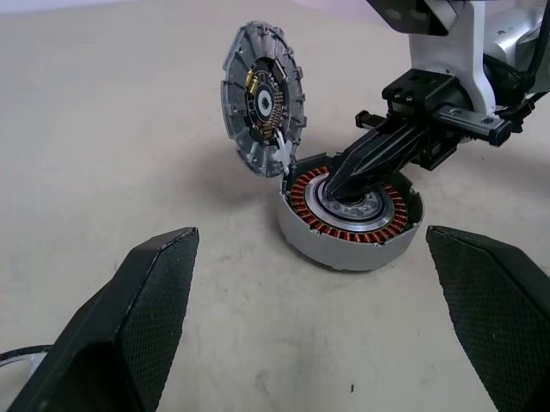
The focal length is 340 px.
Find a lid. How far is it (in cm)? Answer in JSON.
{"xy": [262, 96], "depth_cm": 19.7}
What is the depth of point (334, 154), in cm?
23.7
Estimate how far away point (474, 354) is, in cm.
7.9
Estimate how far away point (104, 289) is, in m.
0.067
